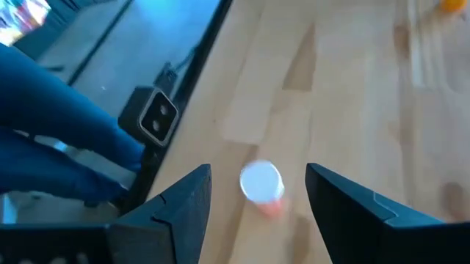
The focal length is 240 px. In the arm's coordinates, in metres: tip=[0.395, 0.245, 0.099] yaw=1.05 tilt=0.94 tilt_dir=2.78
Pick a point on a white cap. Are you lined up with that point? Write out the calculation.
White cap: pixel (261, 180)
Spot straight below the gripper: (272, 200)
Error right in the image ≈ -0.006 m
Error up in the image ≈ 0.013 m
Image right, in the arm's axes = (cos(yaw), sin(yaw)) = (cos(1.05), sin(1.05)) = (0.498, 0.867)
Image up, in the arm's axes = (-sin(yaw), cos(yaw)) = (-0.867, 0.498)
Move = error right × image right + error up × image up = -0.006 × (0.498, 0.867) + 0.013 × (-0.867, 0.498) = (-0.014, 0.001) m
New position = tip + move = (0.395, 0.245) + (-0.014, 0.001) = (0.381, 0.246) m
Length of the move = √((-0.014)² + 0.001²) = 0.014 m
Lined up (within 0.02 m)? 0.014 < 0.02, so yes
